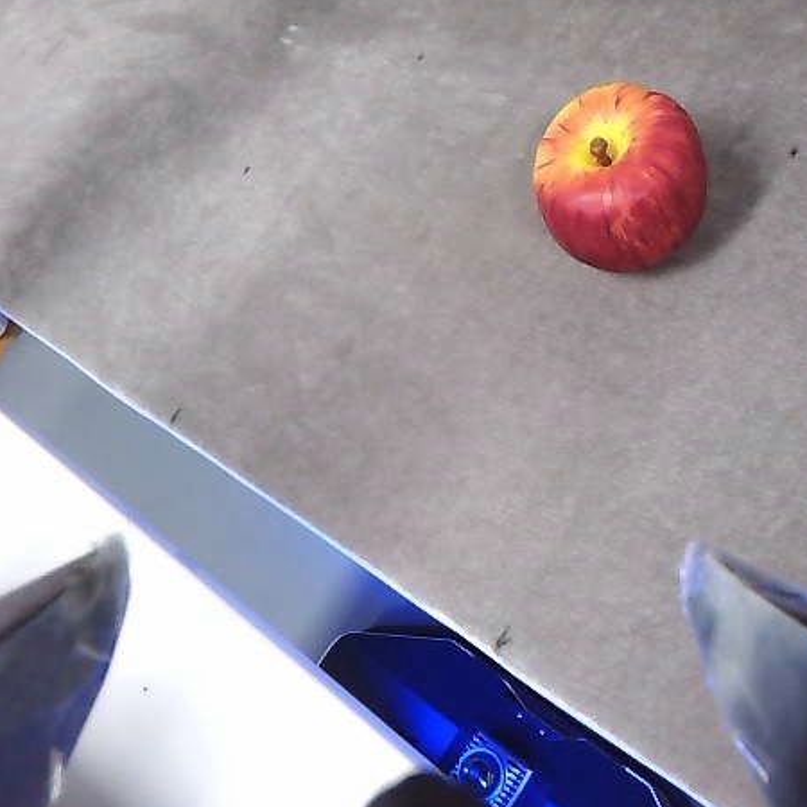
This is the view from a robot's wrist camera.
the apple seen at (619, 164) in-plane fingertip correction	Right: 0.083 m, up: 0.046 m.
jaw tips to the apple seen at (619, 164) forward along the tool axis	0.219 m.
